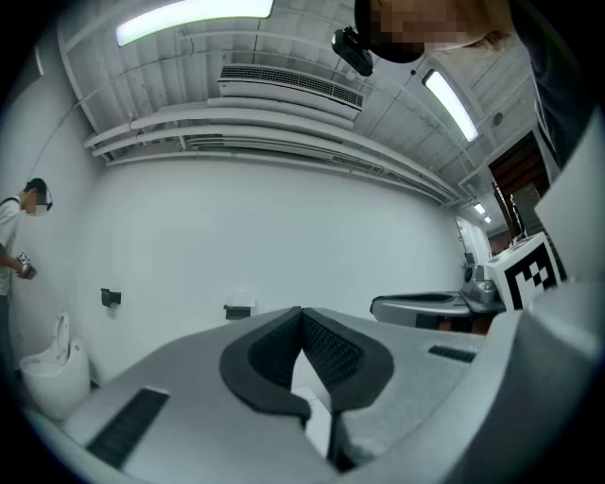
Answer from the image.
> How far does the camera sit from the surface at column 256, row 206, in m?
approx. 1.26 metres
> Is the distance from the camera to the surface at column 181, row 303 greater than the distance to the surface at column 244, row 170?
nope
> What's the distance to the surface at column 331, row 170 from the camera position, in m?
approx. 1.72 metres
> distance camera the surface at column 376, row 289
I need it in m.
approx. 1.28 metres
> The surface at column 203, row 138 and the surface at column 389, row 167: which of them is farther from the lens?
the surface at column 389, row 167
